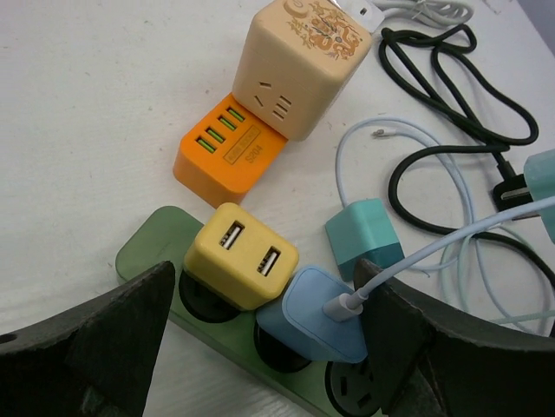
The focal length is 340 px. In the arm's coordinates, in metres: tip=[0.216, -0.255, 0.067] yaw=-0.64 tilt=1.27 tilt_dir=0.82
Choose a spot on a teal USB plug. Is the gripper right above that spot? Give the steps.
Teal USB plug: at (361, 232)
Spot straight below the gripper: (264, 267)
Offset right in the picture ≈ 0.069 m
Offset up in the picture ≈ 0.034 m
Picture right, in the arm's axes = (cos(yaw), sin(yaw)) = (cos(-0.64), sin(-0.64)) = (0.802, -0.597)
Picture up, in the arm's axes = (-sin(yaw), cos(yaw)) = (0.597, 0.802)
Move = offset right · picture right + offset up · picture up = 0.069 · (0.802, -0.597) + 0.034 · (0.597, 0.802) = (0.076, -0.014) m
New position = tip + move = (0.216, -0.255) + (0.076, -0.014) = (0.292, -0.269) m
Distance to move = √(0.076² + (-0.014)²) = 0.077 m
Lined up (within 0.02 m)? 0.077 ≥ 0.02, so no
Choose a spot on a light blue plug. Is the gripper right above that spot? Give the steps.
Light blue plug: at (293, 319)
Spot straight below the gripper: (264, 267)
Offset right in the picture ≈ 0.010 m
Offset up in the picture ≈ -0.022 m
Picture right, in the arm's axes = (cos(yaw), sin(yaw)) = (cos(-0.64), sin(-0.64)) = (0.802, -0.597)
Picture up, in the arm's axes = (-sin(yaw), cos(yaw)) = (0.597, 0.802)
Move = offset right · picture right + offset up · picture up = 0.010 · (0.802, -0.597) + (-0.022) · (0.597, 0.802) = (-0.005, -0.024) m
New position = tip + move = (0.216, -0.255) + (-0.005, -0.024) = (0.211, -0.279) m
Distance to move = √((-0.005)² + (-0.024)²) = 0.025 m
Lined up (within 0.02 m)? 0.025 ≥ 0.02, so no
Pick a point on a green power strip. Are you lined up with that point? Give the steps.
Green power strip: at (166, 234)
Spot straight below the gripper: (264, 267)
Offset right in the picture ≈ -0.042 m
Offset up in the picture ≈ 0.021 m
Picture right, in the arm's axes = (cos(yaw), sin(yaw)) = (cos(-0.64), sin(-0.64)) = (0.802, -0.597)
Picture up, in the arm's axes = (-sin(yaw), cos(yaw)) = (0.597, 0.802)
Move = offset right · picture right + offset up · picture up = -0.042 · (0.802, -0.597) + 0.021 · (0.597, 0.802) = (-0.021, 0.042) m
New position = tip + move = (0.216, -0.255) + (-0.021, 0.042) = (0.195, -0.213) m
Distance to move = √((-0.021)² + 0.042²) = 0.047 m
Lined up (within 0.02 m)? 0.047 ≥ 0.02, so no
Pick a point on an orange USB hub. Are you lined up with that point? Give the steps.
Orange USB hub: at (226, 152)
Spot straight below the gripper: (264, 267)
Offset right in the picture ≈ -0.015 m
Offset up in the picture ≈ 0.075 m
Picture right, in the arm's axes = (cos(yaw), sin(yaw)) = (cos(-0.64), sin(-0.64)) = (0.802, -0.597)
Picture up, in the arm's axes = (-sin(yaw), cos(yaw)) = (0.597, 0.802)
Move = offset right · picture right + offset up · picture up = -0.015 · (0.802, -0.597) + 0.075 · (0.597, 0.802) = (0.033, 0.069) m
New position = tip + move = (0.216, -0.255) + (0.033, 0.069) = (0.249, -0.186) m
Distance to move = √(0.033² + 0.069²) = 0.076 m
Lined up (within 0.02 m)? 0.076 ≥ 0.02, so no
